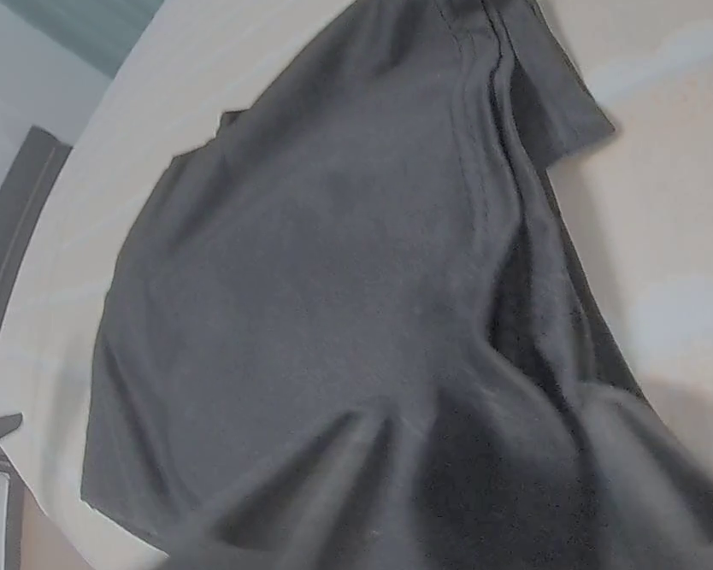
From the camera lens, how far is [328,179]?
18.7cm

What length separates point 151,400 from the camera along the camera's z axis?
0.817 feet

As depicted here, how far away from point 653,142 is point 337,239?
119 mm

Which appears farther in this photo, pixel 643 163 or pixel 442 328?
pixel 442 328

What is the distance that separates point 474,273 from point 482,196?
25 millimetres

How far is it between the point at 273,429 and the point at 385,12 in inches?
6.82

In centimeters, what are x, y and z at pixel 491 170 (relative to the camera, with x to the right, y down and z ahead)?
(4.2, -3.5, 13.1)

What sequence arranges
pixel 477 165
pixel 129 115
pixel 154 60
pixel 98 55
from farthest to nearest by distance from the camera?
pixel 98 55 → pixel 154 60 → pixel 129 115 → pixel 477 165

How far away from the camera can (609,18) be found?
11.5 centimetres

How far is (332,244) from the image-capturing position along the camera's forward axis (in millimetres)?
177

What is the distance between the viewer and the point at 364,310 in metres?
0.159

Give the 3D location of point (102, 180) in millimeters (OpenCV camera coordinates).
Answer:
(-340, -118, 556)

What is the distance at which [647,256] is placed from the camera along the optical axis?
0.094m

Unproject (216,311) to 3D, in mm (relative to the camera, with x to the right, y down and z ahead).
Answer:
(-68, 14, 223)

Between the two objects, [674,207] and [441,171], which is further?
[441,171]

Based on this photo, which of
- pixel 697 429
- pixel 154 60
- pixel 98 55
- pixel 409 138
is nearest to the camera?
pixel 697 429

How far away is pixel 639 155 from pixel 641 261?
0.031m

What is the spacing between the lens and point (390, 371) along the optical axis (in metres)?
0.143

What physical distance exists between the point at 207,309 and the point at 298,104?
4.36 inches

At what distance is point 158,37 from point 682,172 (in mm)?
953

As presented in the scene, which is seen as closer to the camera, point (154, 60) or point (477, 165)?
point (477, 165)

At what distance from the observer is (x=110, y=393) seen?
11.31 inches

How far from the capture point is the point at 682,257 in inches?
3.43
